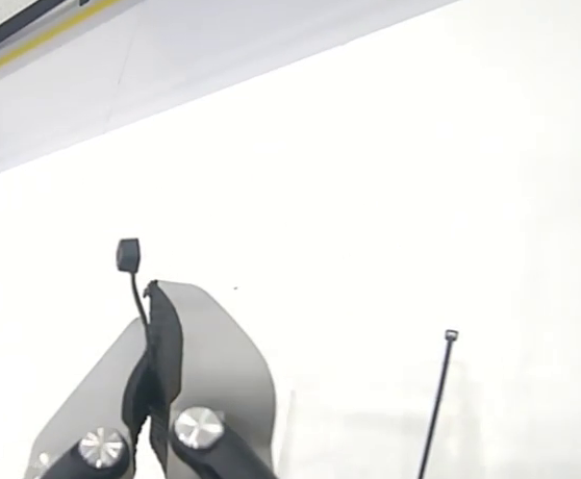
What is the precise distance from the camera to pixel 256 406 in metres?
0.09

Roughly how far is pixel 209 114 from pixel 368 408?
11.95 inches

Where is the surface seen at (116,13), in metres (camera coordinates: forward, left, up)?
(1.849, 0.693, 0.863)

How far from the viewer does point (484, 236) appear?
0.988 feet

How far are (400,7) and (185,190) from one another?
1.03 meters

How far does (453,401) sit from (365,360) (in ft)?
0.16

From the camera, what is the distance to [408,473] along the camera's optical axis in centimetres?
23.7

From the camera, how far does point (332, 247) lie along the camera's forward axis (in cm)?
33.1

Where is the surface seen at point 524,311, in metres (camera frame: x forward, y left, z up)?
(0.269, -0.116, -0.041)

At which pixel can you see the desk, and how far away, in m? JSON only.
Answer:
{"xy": [580, 162], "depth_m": 0.309}

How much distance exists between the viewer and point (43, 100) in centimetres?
174.8

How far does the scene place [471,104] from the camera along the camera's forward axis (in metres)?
0.36

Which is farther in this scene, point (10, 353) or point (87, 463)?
point (10, 353)

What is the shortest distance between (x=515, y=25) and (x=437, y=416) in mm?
274

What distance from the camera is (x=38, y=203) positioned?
18.47 inches

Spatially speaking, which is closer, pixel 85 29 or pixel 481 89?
pixel 481 89

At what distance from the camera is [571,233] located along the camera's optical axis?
287 millimetres

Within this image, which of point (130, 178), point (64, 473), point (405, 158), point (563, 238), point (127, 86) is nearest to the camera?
point (64, 473)

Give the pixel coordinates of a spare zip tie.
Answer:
[427,435]
